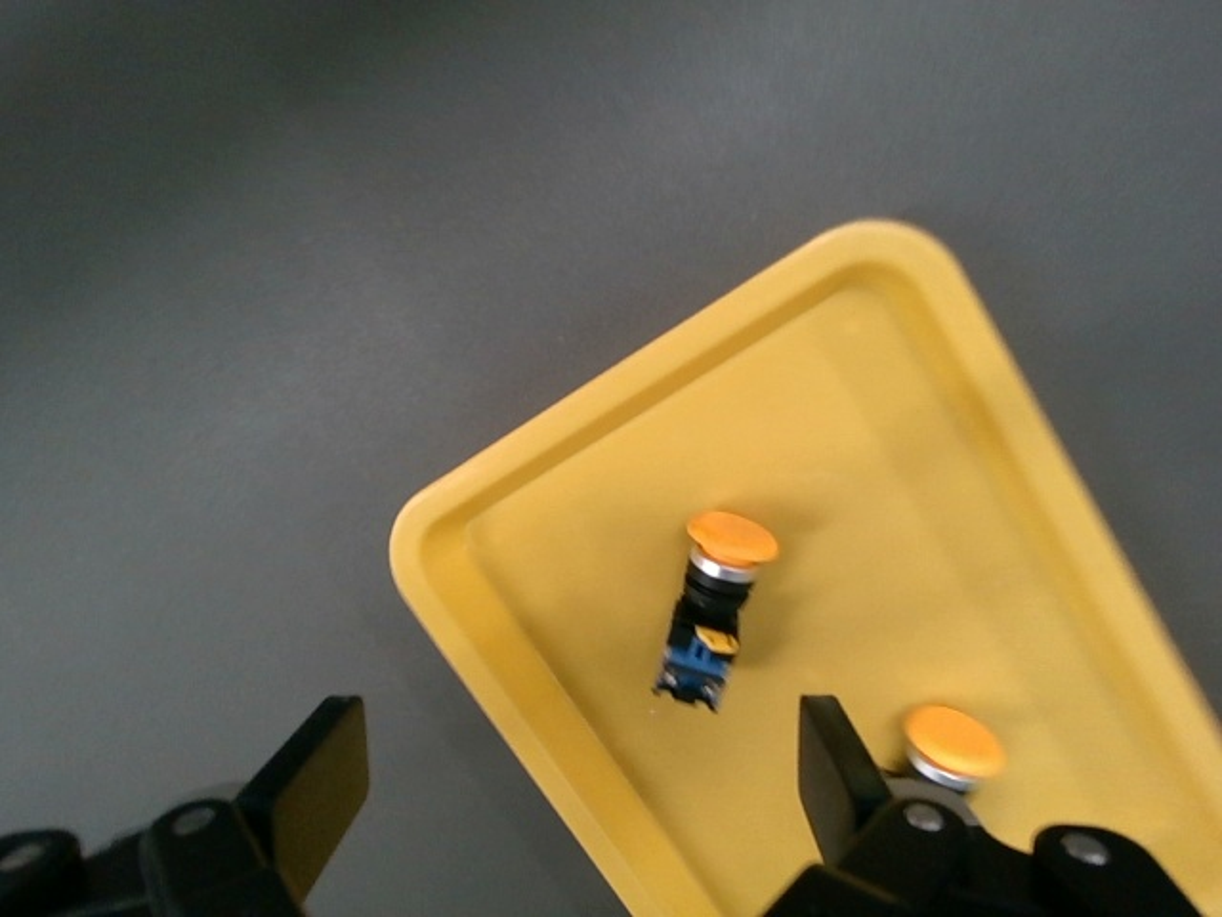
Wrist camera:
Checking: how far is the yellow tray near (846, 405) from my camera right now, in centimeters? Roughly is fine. It's 31 centimeters away.
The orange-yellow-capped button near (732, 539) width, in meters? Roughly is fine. Best guess: 0.04 meters.
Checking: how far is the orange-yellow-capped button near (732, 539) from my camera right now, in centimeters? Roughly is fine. About 30 centimeters from the camera.
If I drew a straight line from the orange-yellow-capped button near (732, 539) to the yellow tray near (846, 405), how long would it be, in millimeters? Roughly 74 millimeters.
